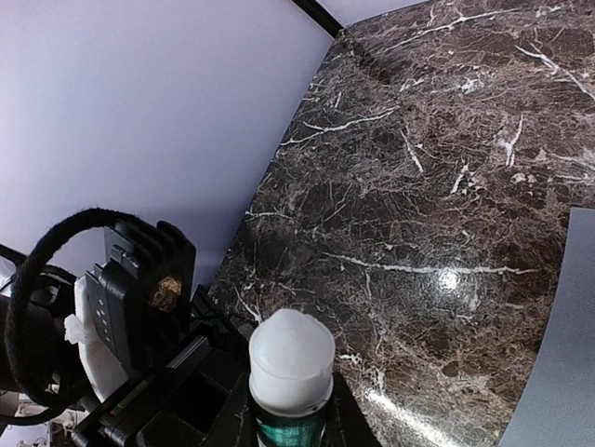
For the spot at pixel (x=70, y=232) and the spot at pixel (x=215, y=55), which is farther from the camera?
the spot at pixel (x=215, y=55)
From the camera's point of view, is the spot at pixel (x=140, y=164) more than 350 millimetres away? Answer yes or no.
yes
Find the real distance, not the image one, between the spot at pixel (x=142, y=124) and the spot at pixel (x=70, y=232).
545 millimetres
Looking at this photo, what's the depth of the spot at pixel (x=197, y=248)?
661 millimetres
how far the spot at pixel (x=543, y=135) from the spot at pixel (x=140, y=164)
632 millimetres
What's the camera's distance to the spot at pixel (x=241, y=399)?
75 millimetres
